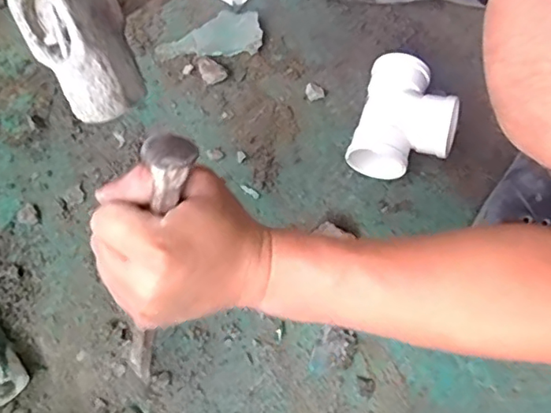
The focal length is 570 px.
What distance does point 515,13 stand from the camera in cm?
18.7

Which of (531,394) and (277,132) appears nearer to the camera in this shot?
(531,394)

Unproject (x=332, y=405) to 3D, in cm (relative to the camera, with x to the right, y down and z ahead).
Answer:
(4.8, 16.7, 47.5)

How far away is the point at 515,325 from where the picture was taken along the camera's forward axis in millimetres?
322

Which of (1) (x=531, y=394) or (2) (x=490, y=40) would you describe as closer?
(2) (x=490, y=40)

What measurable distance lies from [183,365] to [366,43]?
0.374 m

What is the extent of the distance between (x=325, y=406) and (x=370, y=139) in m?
0.235

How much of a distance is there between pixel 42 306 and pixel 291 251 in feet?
0.905

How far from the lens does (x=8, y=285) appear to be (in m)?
0.506

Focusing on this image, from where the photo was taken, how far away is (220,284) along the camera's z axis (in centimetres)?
33.3

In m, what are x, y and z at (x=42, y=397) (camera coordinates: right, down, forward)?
(-0.200, 0.164, 0.488)

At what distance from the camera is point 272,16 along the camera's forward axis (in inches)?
24.24

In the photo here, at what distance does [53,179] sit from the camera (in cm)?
54.5

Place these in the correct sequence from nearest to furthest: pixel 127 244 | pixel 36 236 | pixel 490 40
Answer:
pixel 490 40 → pixel 127 244 → pixel 36 236

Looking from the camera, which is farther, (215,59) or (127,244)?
(215,59)

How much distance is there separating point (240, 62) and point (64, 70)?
335 mm

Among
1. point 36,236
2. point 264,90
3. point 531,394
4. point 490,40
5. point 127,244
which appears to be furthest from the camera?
point 264,90

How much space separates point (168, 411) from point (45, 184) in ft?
0.795

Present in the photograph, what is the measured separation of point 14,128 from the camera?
0.564m

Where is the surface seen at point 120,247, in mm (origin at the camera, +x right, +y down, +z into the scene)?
(-85, 22, 312)

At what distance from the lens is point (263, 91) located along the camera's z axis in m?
0.585

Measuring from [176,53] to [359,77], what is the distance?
0.627 ft

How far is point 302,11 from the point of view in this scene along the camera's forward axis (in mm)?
623
